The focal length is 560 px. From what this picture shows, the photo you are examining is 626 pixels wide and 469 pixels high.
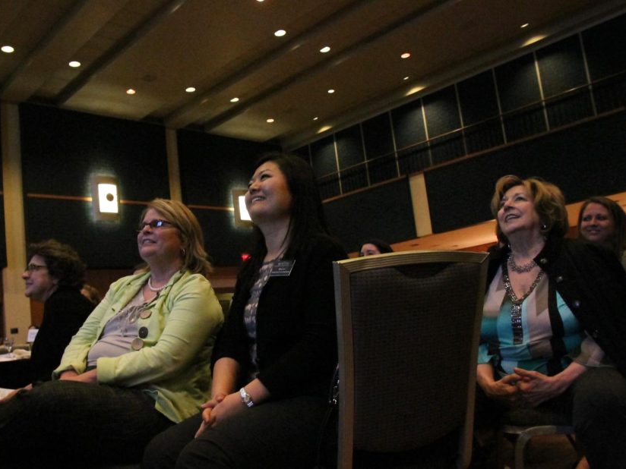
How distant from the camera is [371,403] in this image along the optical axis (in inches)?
46.4

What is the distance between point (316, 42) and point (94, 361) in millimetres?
7094

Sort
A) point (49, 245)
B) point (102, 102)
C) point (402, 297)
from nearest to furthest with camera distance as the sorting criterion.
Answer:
1. point (402, 297)
2. point (49, 245)
3. point (102, 102)

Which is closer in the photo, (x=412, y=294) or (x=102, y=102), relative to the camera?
(x=412, y=294)

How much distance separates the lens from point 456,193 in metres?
9.27

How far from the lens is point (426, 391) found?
122 centimetres

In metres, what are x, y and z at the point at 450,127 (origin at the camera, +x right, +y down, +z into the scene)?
(2.43, -1.90, 9.93)

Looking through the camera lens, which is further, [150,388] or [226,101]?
[226,101]

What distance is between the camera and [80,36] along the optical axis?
23.8ft

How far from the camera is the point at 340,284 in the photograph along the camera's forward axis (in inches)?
44.7

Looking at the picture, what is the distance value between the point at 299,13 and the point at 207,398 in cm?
649

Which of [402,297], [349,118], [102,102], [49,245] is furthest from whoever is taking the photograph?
[349,118]

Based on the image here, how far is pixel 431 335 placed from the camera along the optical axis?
121cm

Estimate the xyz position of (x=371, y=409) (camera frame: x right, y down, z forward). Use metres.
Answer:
(0.12, 0.37, 1.18)

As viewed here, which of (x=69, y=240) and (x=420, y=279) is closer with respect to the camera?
(x=420, y=279)

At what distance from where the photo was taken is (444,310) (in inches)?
48.3

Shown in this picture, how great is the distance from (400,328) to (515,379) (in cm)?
72

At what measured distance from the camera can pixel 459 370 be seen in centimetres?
128

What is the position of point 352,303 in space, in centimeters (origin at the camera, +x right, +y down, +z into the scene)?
(8, 14, 114)

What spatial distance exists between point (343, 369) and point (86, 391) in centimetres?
77

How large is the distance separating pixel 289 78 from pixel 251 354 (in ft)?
27.3

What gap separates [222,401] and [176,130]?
1005 cm

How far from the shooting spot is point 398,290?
3.81ft
